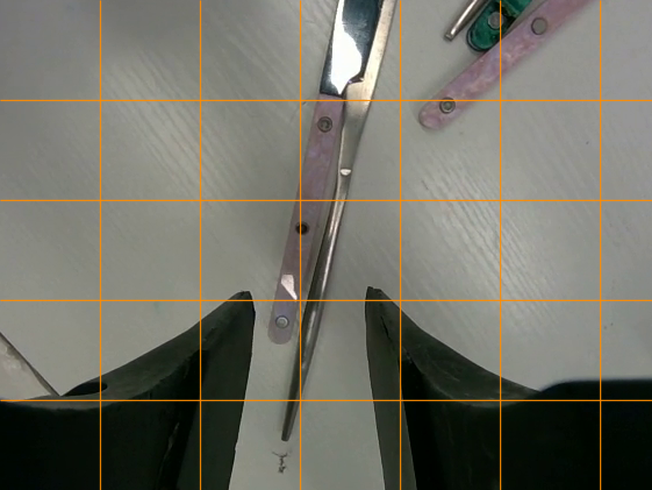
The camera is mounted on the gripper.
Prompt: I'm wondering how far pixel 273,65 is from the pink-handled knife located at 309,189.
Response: 54 mm

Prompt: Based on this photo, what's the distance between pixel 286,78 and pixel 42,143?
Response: 114 mm

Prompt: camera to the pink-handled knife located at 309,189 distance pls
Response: 202 mm

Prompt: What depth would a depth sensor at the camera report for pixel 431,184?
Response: 206 mm

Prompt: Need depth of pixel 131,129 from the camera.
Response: 202 mm

